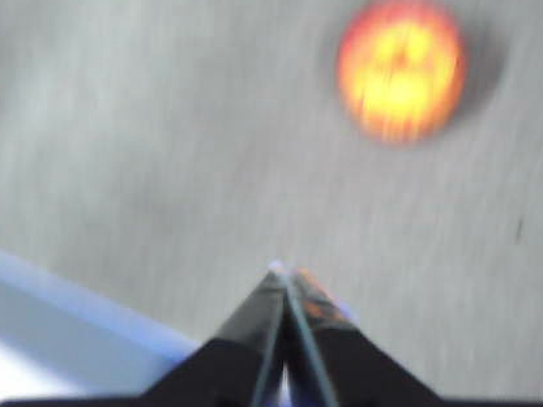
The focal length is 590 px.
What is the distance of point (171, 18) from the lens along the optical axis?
1.483ft

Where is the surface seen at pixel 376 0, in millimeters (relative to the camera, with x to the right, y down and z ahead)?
(71, -138, 392)

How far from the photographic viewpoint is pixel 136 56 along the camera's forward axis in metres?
0.45

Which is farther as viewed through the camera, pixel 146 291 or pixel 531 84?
pixel 146 291

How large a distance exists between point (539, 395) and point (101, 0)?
1.399 feet

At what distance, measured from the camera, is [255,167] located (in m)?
0.38

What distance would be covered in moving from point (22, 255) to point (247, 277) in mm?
173

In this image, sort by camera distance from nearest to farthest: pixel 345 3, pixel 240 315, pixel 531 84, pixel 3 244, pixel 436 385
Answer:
pixel 240 315 < pixel 436 385 < pixel 531 84 < pixel 345 3 < pixel 3 244

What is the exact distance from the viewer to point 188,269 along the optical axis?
1.228 feet

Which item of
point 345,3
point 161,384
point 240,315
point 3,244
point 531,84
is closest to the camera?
point 161,384

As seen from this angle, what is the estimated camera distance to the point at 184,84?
1.395ft

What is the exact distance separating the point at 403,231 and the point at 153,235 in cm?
16.4

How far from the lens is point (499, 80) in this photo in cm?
34.4

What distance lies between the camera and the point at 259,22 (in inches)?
16.58

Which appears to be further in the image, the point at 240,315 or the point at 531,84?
the point at 531,84

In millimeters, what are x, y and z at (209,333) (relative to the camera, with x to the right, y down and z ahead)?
(-37, 77, 356)

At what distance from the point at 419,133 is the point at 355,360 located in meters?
0.25

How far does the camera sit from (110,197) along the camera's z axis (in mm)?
414

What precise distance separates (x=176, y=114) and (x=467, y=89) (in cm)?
19.9

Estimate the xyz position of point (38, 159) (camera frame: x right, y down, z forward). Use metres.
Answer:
(-0.175, -0.033, 0.448)

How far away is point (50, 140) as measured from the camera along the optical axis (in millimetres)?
451

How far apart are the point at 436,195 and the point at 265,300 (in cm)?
24.2

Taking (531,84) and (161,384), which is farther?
(531,84)
